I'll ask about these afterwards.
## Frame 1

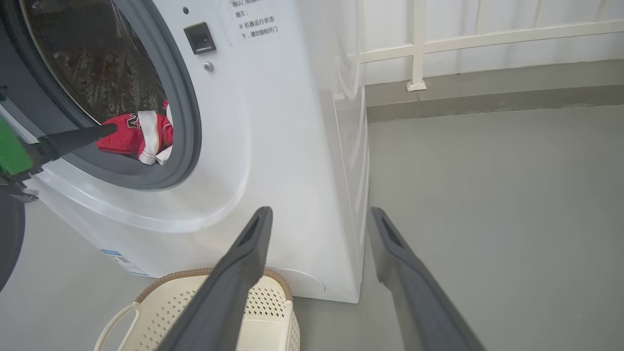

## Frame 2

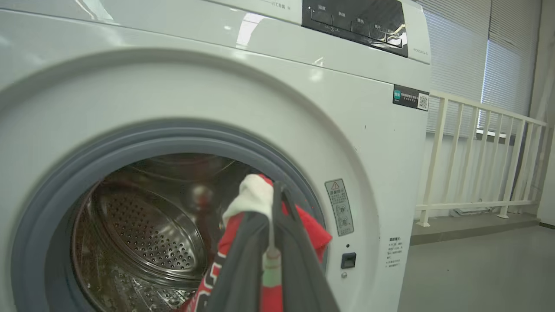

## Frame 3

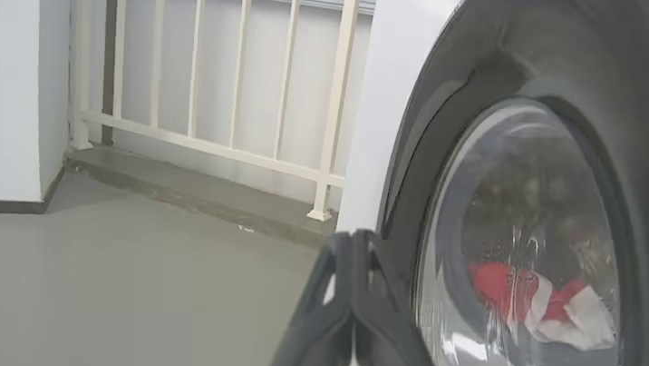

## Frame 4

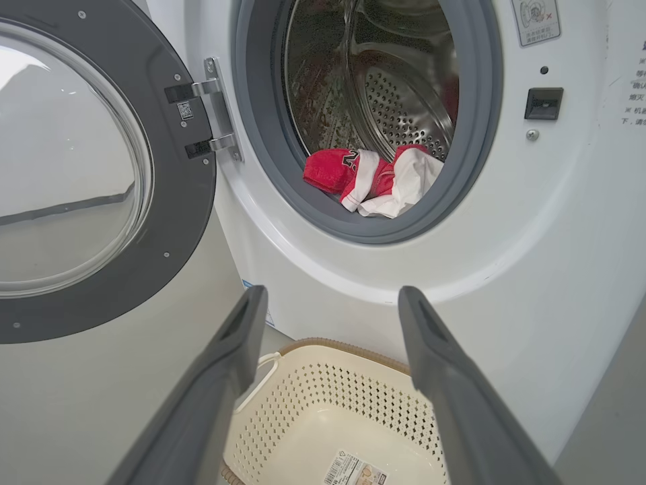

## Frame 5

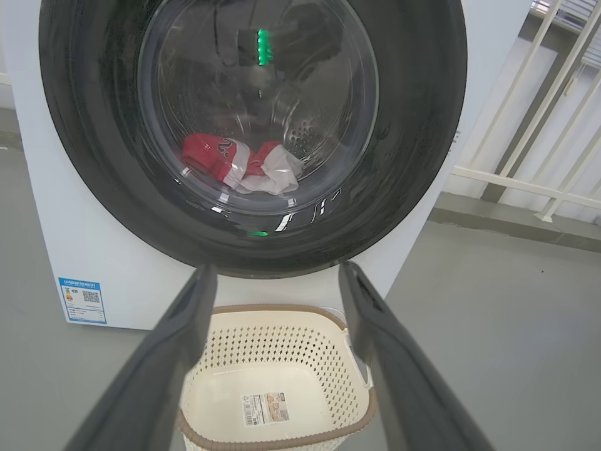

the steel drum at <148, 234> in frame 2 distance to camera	43.9 cm
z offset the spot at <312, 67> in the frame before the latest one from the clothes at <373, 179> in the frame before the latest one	11.7 cm
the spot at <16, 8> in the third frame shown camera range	121.1 cm
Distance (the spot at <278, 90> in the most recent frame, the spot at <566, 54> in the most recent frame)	124.7 cm
